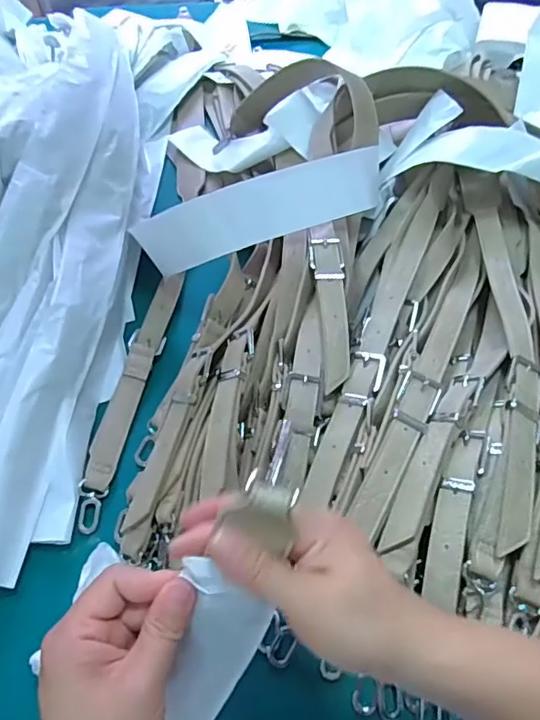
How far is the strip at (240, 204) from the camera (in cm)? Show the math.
Opposite edges: (142, 248), (379, 169)
Actual size ≈ 25.9 cm
Size in pixels = √((379 - 142)² + (248 - 169)²) = 250 px
Focal length ≈ 540 px
Distance = focal length × actual size / size in pixels = 540 × 25.9 / 250 = 55.9 cm
